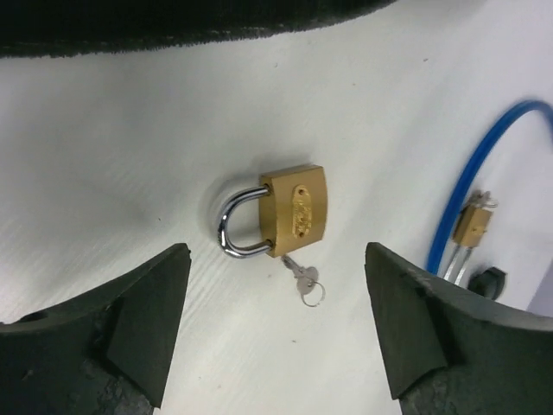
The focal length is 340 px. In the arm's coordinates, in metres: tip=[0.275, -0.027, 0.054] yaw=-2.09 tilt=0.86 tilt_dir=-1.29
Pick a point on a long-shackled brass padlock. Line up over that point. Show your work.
Long-shackled brass padlock: pixel (290, 194)
Spot straight below the gripper: (232, 227)
Error right in the picture ≈ 0.034 m
Error up in the picture ≈ 0.014 m
Picture right, in the arm's axes = (cos(yaw), sin(yaw)) = (cos(-2.09), sin(-2.09)) = (-0.496, -0.868)
Picture up, in the arm's axes = (-sin(yaw), cos(yaw)) = (0.868, -0.496)
Move = error right · picture right + error up · picture up = 0.034 · (-0.496, -0.868) + 0.014 · (0.868, -0.496) = (-0.005, -0.036) m
Goal = tip + move = (0.275, -0.027) + (-0.005, -0.036) = (0.270, -0.063) m
Distance to move = √((-0.005)² + (-0.036)²) = 0.036 m
Lined up before moving (within 0.02 m)? 0.036 ≥ 0.02, so no
